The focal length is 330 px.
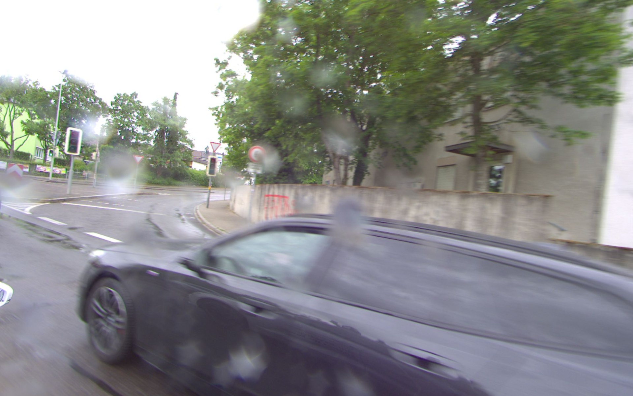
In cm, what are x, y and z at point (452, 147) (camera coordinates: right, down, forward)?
(541, -230, 1312)

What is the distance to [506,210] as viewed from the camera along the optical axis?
23.0 ft

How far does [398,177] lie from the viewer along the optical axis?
19588 millimetres

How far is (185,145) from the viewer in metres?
59.0

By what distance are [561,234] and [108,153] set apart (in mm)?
56046

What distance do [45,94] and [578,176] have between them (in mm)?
57034

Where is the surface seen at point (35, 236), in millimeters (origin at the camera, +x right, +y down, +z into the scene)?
(-6457, 649, 7440)

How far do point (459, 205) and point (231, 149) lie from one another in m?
22.2

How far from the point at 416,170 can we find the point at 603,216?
9386mm

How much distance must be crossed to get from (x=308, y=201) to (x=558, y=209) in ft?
26.5

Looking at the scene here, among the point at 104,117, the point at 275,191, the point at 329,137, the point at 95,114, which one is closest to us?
the point at 275,191

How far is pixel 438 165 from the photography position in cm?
1610

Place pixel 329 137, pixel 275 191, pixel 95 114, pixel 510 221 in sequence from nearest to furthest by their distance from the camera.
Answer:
pixel 510 221 → pixel 275 191 → pixel 329 137 → pixel 95 114

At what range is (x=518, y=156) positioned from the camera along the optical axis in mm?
11913

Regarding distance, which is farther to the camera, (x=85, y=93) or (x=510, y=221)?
(x=85, y=93)

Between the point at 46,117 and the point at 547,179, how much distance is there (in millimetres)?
60198

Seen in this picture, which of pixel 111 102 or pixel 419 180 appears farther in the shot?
pixel 111 102

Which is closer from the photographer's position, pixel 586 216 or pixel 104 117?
pixel 586 216

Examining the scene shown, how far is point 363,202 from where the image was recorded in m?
9.63

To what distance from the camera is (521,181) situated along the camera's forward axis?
38.4ft

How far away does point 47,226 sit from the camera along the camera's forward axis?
8.87m

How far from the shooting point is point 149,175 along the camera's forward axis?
55704 mm

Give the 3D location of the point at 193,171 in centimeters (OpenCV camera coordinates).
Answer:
(-2420, -663, 6342)
